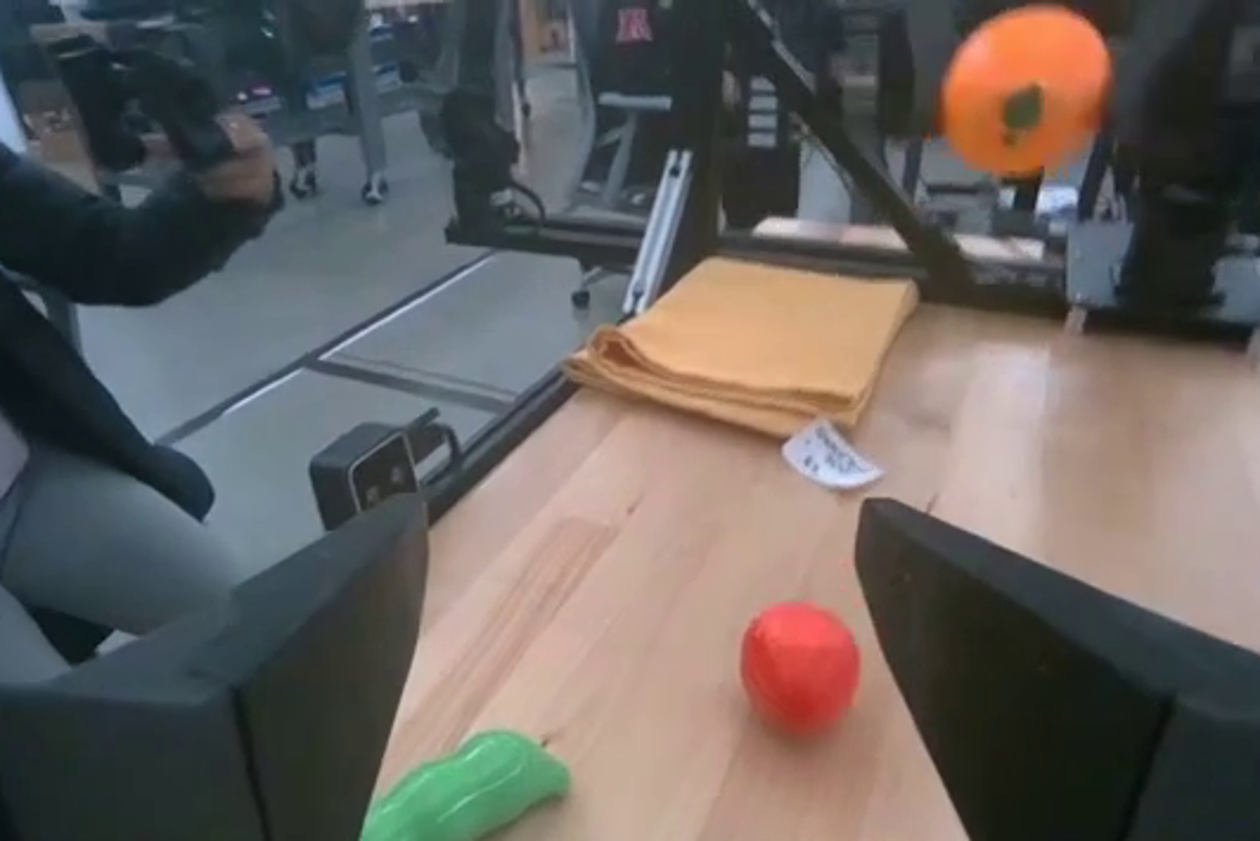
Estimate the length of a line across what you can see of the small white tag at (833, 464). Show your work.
Physical size ≈ 4.3 cm
Endpoints: (799, 432), (855, 486)
Apparent size = √((855 − 799)² + (486 − 432)²) = 78 px
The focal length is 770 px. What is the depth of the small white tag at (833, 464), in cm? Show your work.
Depth = focal length × physical size / apparent size = 770 × 4.3 / 78 = 42.4 cm
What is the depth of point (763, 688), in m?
0.273
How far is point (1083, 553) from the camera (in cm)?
35.9
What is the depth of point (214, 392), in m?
2.552
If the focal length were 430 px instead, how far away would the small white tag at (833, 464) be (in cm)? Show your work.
Depth = focal length × physical size / apparent size = 430 × 4.3 / 78 = 23.7 cm
